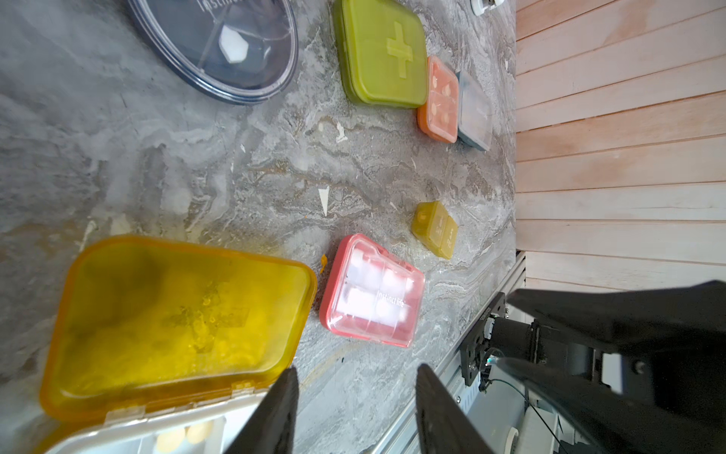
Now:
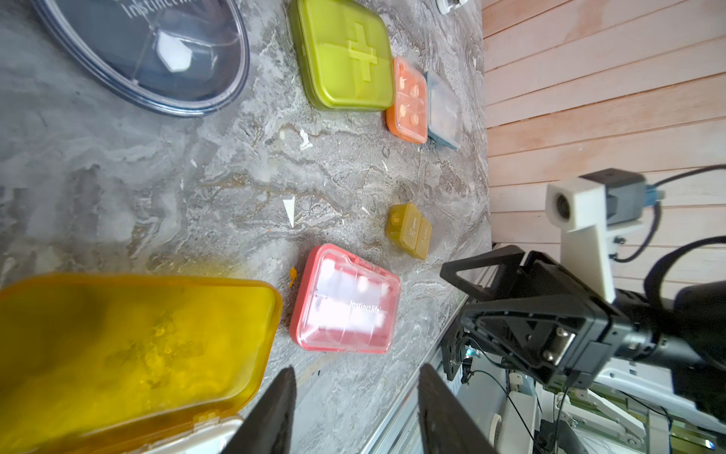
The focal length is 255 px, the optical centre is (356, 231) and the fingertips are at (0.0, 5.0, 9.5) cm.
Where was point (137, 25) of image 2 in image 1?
[204, 19]
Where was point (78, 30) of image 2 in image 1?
[160, 22]
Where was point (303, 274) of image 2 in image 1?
[334, 262]
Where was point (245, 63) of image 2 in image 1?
[294, 56]
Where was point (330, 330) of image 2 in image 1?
[357, 318]
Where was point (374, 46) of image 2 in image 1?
[411, 45]
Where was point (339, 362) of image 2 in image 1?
[362, 352]
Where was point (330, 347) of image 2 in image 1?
[357, 334]
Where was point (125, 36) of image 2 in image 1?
[194, 30]
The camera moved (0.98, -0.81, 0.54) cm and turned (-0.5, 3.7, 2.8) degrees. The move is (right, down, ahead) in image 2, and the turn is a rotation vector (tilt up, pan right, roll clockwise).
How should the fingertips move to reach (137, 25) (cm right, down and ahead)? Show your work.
In image 1: (204, 19)
Lens distortion: small
Corrected for the turn = (204, 19) rotated by (0.5, -3.7, -2.8) degrees = (169, 14)
Disparity in x = 169 - 137 = 32 px
Pixels from centre = 169 - 356 = -187 px
Depth = (focal length × move right - pixels from centre × move ahead) / disparity = (255 × 0.98 - (-187) × 0.54) / 32 = (249.9 - (-100.98)) / 32 = 350.88 / 32 = 11.0 cm
Right of the camera ≈ -9.5 cm
Down from the camera ≈ -8.4 cm
Offset = (right, down, depth) - fingertips = (-9.5, -8.4, 11.0) - (0.0, 5.0, 9.5) = (-9.5, -13.4, 1.5) cm
Between the fingers? no
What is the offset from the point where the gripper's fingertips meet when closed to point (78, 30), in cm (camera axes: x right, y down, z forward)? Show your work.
In image 1: (160, 22)
Lens distortion: small
Corrected for the turn = (160, 22) rotated by (0.5, -3.7, -2.8) degrees = (120, 17)
Disparity in x = 120 - 78 = 42 px
Pixels from centre = 120 - 356 = -236 px
Depth = (focal length × move right - pixels from centre × move ahead) / disparity = (255 × 0.98 - (-236) × 0.54) / 42 = (249.9 - (-127.44)) / 42 = 377.34 / 42 = 9.0 cm
Right of the camera ≈ -9.8 cm
Down from the camera ≈ -6.7 cm
Offset = (right, down, depth) - fingertips = (-9.8, -6.7, 9.0) - (0.0, 5.0, 9.5) = (-9.8, -11.7, -0.5) cm
Between the fingers? no
